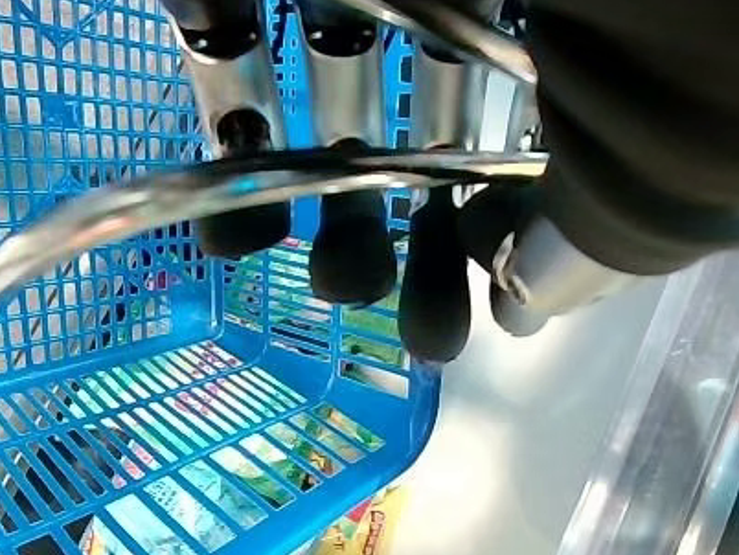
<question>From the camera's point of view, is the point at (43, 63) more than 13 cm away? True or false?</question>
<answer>True</answer>
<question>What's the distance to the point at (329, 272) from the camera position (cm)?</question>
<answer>It's 13.3 cm away.</answer>
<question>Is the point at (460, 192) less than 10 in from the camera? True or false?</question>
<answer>True</answer>
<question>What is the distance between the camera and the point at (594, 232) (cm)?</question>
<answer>That's 8.1 cm.</answer>
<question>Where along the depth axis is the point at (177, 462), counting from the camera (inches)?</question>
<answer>Roughly 11.1 in from the viewpoint.</answer>
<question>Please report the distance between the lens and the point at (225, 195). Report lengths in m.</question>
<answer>It's about 0.086 m away.</answer>
